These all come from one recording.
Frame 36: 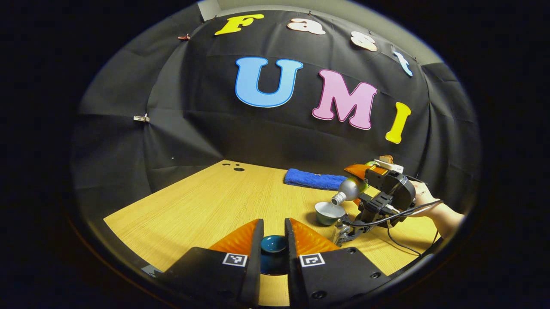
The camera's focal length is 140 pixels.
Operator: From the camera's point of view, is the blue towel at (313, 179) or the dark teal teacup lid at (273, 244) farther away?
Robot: Probably the blue towel.
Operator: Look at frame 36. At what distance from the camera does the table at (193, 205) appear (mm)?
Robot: Approximately 277 millimeters.
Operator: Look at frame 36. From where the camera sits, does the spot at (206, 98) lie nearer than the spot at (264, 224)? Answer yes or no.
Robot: no
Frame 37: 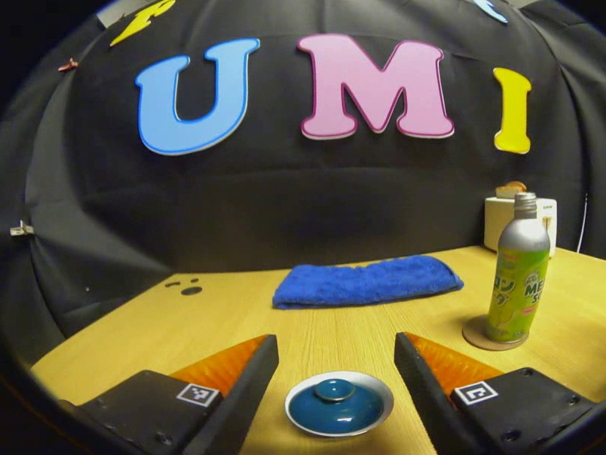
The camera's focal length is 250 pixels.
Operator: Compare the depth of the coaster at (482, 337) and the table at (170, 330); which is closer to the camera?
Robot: The nearer one is the coaster.
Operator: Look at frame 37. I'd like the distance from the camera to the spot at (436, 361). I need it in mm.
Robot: Maybe 88 millimeters.
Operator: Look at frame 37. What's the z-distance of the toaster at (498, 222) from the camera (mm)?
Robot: It's about 485 millimeters away.
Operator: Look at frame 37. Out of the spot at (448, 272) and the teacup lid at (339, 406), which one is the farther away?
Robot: It would be the spot at (448, 272).
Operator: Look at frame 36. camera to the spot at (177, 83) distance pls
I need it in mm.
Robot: Maybe 506 millimeters.
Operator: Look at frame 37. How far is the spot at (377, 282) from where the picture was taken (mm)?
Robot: I'd estimate 421 millimeters.
